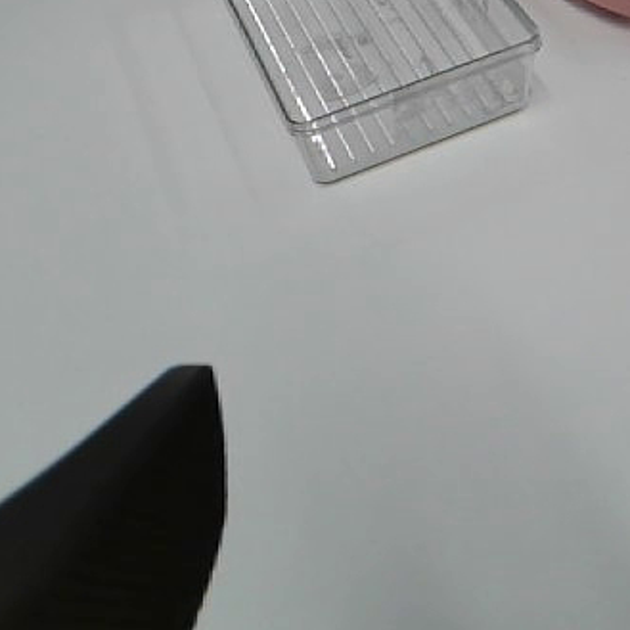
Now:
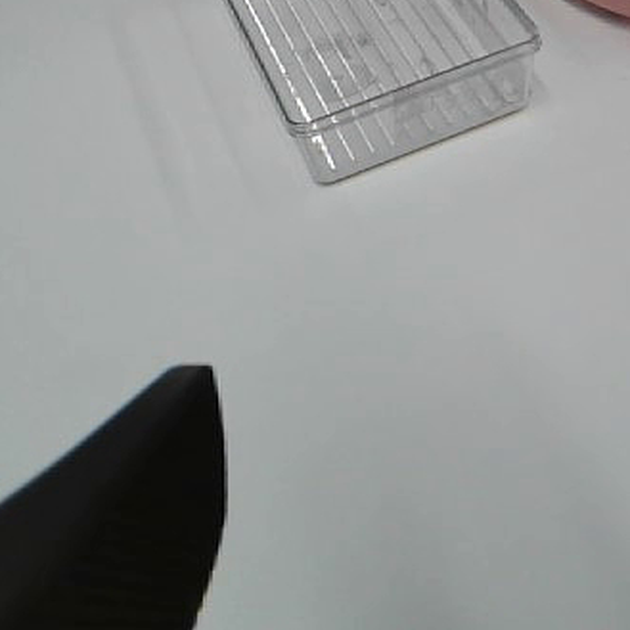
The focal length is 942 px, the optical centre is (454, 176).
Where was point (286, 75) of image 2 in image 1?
[286, 74]
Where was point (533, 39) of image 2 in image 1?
[533, 38]
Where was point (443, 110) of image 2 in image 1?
[443, 109]
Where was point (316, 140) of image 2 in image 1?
[316, 140]
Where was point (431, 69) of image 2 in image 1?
[431, 69]
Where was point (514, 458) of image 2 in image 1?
[513, 459]
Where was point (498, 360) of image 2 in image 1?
[498, 361]
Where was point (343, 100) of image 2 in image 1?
[343, 99]
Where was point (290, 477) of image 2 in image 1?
[289, 477]
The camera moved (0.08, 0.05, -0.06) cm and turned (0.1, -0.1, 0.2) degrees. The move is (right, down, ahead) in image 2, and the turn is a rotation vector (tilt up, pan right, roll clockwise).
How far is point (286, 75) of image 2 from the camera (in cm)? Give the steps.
Same point in image 1: (286, 74)
Lens distortion: small
With the camera's turn undone = (286, 74) rotated by (-0.1, 0.1, -0.2) degrees = (287, 76)
Parallax in x = 287 - 286 = 1 px, too small to triangulate
Depth by eye ≈ 53.1 cm
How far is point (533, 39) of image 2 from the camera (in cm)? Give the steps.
Same point in image 1: (533, 38)
Lens distortion: small
With the camera's turn undone = (533, 38) rotated by (-0.1, 0.1, -0.2) degrees = (534, 39)
Parallax in x = 534 - 533 = 1 px, too small to triangulate
Depth by eye ≈ 46.5 cm
